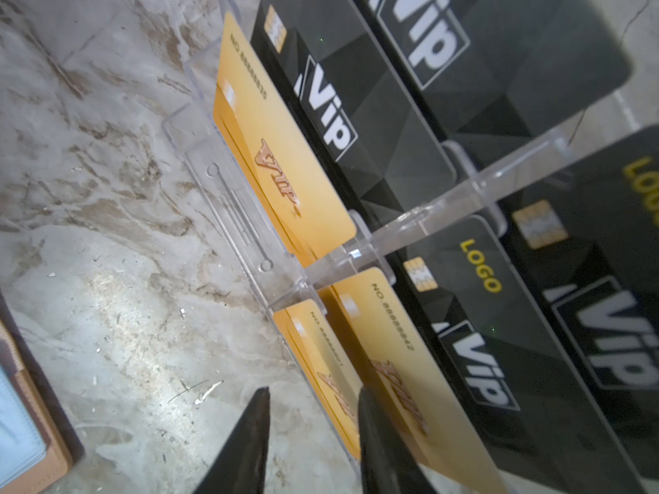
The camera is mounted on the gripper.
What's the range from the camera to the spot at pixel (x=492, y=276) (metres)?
0.078 metres

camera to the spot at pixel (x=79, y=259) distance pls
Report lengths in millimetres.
153 millimetres

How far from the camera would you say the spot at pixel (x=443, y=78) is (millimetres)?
79 millimetres

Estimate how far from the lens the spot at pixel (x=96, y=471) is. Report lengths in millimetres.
149 millimetres

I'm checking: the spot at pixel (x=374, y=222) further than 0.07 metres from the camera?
Yes

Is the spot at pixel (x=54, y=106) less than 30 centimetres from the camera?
Yes

